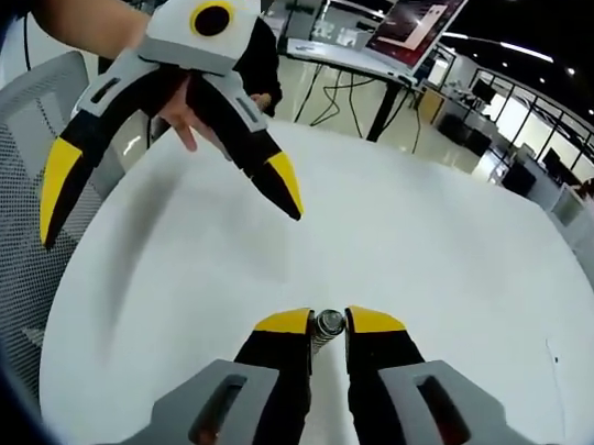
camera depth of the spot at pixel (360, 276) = 7.9 inches.
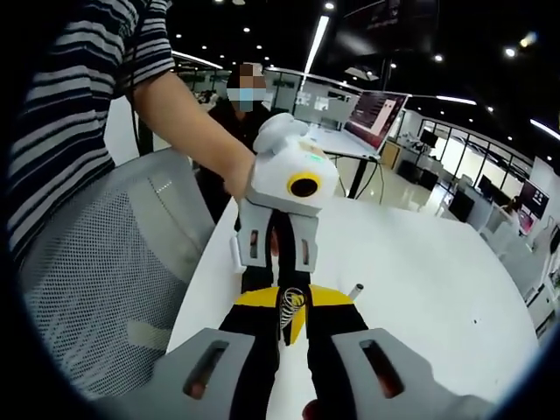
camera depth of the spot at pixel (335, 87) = 172.8 inches.
